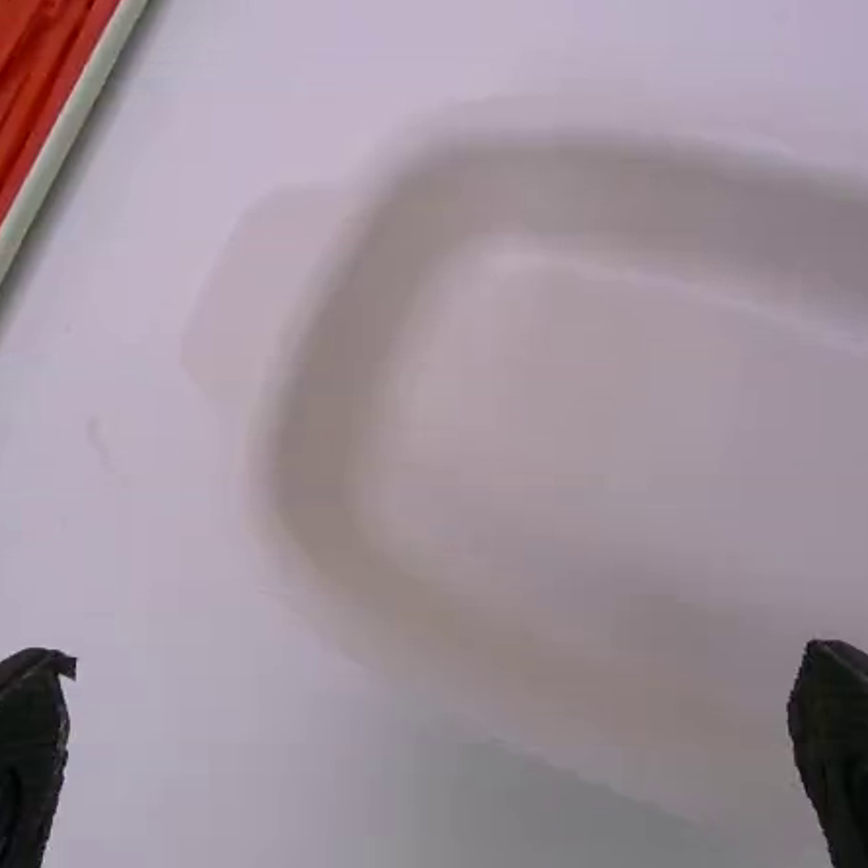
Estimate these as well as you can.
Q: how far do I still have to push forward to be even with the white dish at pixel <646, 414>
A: around 11.0 cm
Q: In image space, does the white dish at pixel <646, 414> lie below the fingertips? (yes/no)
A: no
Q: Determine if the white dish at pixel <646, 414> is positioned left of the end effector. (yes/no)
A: no
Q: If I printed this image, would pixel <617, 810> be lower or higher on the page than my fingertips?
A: lower
